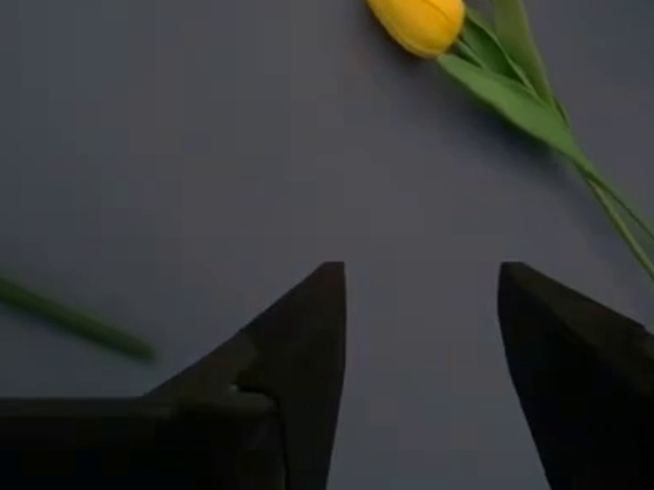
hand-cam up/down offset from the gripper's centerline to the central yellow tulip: up 50 millimetres
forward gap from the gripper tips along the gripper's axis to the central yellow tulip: 154 millimetres
